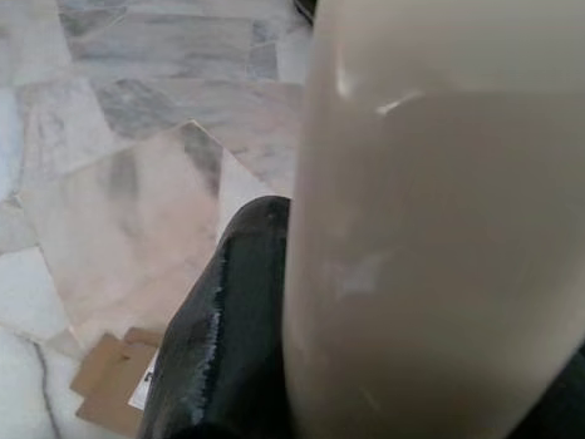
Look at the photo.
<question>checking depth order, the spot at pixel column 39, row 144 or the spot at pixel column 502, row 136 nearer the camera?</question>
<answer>the spot at pixel column 502, row 136</answer>
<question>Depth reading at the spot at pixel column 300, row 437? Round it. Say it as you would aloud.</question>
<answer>seven centimetres</answer>
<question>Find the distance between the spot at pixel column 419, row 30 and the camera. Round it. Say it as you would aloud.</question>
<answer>five centimetres</answer>
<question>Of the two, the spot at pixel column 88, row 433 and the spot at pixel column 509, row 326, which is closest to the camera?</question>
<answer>the spot at pixel column 509, row 326</answer>
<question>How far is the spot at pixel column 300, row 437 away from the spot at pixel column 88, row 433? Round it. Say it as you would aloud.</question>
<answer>seventy-seven centimetres</answer>
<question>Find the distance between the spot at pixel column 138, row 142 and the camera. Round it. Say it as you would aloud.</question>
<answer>one hundred seven centimetres</answer>
